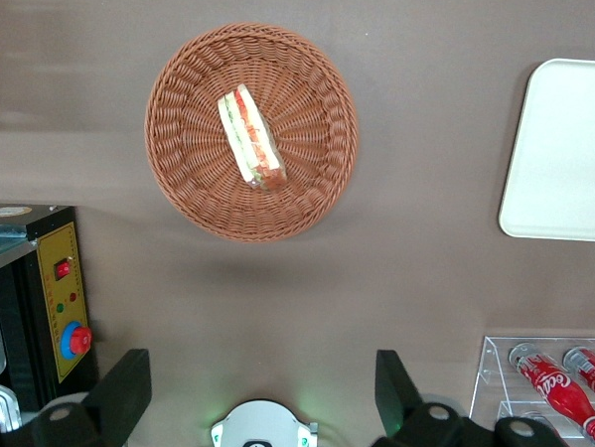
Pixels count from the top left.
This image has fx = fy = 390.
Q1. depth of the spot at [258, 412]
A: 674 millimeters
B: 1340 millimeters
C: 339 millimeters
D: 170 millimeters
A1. A: 674 millimeters

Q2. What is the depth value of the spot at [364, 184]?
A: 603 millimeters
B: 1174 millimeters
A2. A: 603 millimeters

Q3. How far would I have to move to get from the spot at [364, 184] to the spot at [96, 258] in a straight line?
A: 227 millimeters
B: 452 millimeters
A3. B: 452 millimeters

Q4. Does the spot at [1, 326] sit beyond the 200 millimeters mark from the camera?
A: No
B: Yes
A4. B: Yes

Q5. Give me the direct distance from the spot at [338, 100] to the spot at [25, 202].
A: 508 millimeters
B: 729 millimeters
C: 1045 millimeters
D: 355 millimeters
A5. A: 508 millimeters

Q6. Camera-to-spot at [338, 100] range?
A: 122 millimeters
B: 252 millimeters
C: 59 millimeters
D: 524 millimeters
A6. D: 524 millimeters

